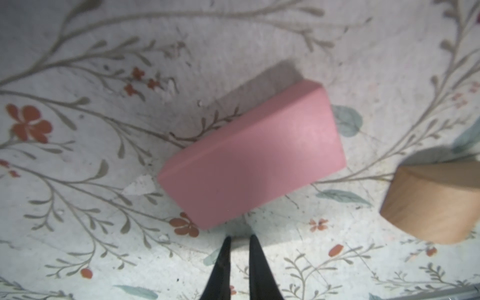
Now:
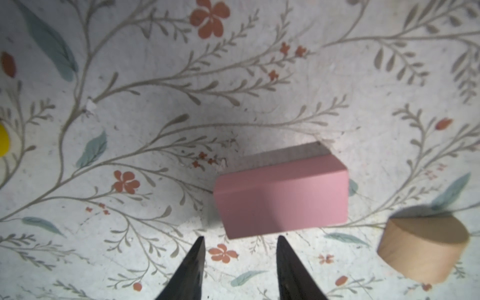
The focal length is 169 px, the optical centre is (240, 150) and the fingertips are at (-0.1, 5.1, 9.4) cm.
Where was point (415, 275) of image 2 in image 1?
[429, 235]
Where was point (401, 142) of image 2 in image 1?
[428, 46]
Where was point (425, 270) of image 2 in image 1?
[444, 227]
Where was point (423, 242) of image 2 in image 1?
[447, 189]
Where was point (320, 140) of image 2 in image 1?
[312, 44]
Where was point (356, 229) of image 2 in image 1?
[356, 183]
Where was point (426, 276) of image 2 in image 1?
[444, 235]
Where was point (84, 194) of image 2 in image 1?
out of view
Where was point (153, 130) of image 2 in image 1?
[50, 28]
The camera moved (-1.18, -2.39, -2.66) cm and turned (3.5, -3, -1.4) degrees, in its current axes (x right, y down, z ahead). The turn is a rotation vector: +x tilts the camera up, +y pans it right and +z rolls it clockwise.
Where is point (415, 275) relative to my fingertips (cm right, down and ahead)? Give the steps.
Same point in image 1: (429, 235)
Lens distortion: small
With the camera's turn undone = (429, 235) rotated by (-3.5, 3, 1.4) degrees = (455, 260)
Shift in x = 455 − 415 = 40 px
Pixels from centre = 455 − 240 = 215 px
Depth = (focal length × move right − pixels from centre × move ahead) / shift = (169 × (-1.18) − 215 × (-2.66)) / 40 = (-199.42 − (-571.9)) / 40 = 372.48 / 40 = 9.3 cm
Right of the camera ≈ 9.7 cm
Down from the camera ≈ 6.5 cm
From the fingertips = (right, down, depth) − fingertips = (9.7, 6.5, 9.3) − (-0.1, 5.1, 9.4) = (9.8, 1.4, -0.1) cm
Would the fingertips close on that exact spot? no
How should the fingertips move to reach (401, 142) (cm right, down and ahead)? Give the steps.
Same point in image 1: (428, 46)
Lens distortion: small
With the camera's turn undone = (428, 46) rotated by (-3.5, 3, 1.4) degrees = (444, 59)
Shift in y = 59 − 142 = -83 px
Pixels from centre = 59 − 150 = -91 px
Depth = (focal length × move down − pixels from centre × move ahead) / shift = (169 × (-2.39) − (-91) × (-2.66)) / (-83) = (-403.91 − 242.06) / (-83) = -645.97 / (-83) = 7.8 cm
Right of the camera = (x − centre x) × depth / focal length = (401 − 240) × 7.8 / 169 = 7.4 cm
Down from the camera = (y − centre y) × depth / focal length = (142 − 150) × 7.8 / 169 = -0.4 cm
From the fingertips = (right, down, depth) − fingertips = (7.4, -0.4, 7.8) − (-0.1, 5.1, 9.4) = (7.5, -5.5, -1.6) cm
Would the fingertips close on that exact spot? no
